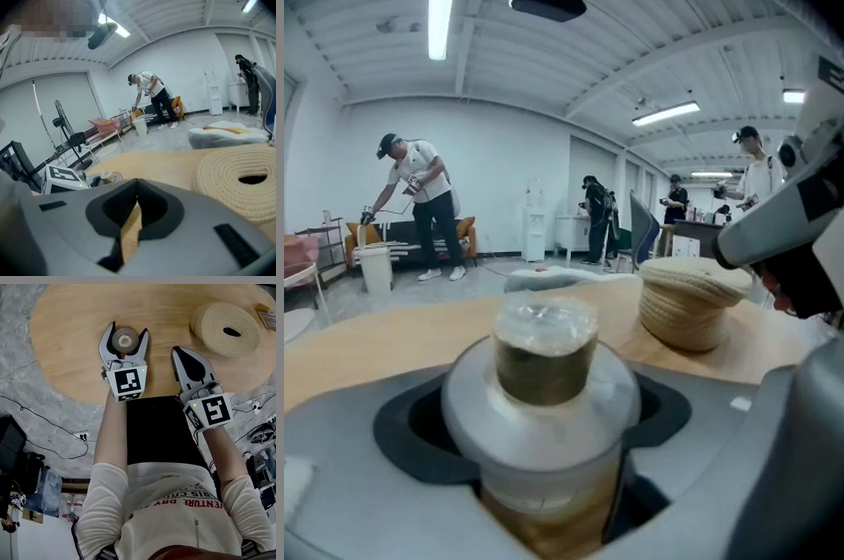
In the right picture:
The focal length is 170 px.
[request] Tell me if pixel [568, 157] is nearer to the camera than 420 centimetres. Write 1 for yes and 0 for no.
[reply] 1
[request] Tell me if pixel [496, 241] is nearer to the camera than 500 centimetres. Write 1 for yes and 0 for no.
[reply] 1
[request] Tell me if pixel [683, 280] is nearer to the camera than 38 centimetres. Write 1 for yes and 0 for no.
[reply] 1
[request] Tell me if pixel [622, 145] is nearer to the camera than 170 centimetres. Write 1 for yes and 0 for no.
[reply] 0
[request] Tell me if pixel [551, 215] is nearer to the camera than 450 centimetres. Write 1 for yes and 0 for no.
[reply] 1
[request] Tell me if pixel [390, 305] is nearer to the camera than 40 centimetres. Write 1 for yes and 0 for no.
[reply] 0
